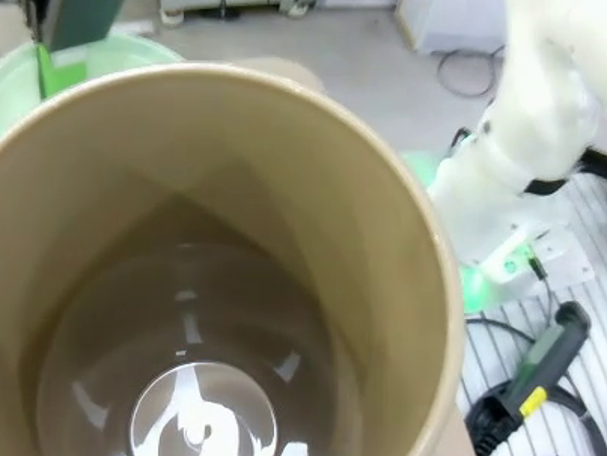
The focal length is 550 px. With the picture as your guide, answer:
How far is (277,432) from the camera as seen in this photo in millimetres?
148

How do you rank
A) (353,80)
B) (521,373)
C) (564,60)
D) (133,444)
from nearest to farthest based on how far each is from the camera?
(133,444) < (564,60) < (521,373) < (353,80)

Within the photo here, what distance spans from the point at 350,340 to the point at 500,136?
452 mm

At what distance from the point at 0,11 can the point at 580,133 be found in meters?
2.119

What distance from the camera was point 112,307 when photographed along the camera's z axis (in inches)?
5.75

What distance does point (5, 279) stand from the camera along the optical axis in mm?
108

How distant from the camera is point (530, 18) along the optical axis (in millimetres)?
447

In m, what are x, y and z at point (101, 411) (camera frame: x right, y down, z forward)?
(-0.056, 0.052, 0.140)

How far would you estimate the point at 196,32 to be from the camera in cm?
195.4

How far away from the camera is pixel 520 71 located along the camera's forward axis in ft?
1.589

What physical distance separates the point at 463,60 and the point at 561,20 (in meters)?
1.859

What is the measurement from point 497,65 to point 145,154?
2337 millimetres

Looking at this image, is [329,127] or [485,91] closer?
[329,127]

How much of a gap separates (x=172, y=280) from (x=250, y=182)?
0.040 metres

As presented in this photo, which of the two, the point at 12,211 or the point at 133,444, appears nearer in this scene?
the point at 12,211

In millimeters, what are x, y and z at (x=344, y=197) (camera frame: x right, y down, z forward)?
(9, -7, 123)

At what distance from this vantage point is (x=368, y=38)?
2.108 meters

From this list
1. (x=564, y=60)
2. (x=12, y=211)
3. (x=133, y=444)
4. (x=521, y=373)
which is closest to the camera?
(x=12, y=211)

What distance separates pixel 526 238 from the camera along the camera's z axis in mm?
607

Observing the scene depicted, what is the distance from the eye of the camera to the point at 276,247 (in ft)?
0.485

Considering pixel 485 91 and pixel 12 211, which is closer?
pixel 12 211

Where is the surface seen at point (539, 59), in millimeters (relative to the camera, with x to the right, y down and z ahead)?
(223, -156, 463)

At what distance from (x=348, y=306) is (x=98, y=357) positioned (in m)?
0.071
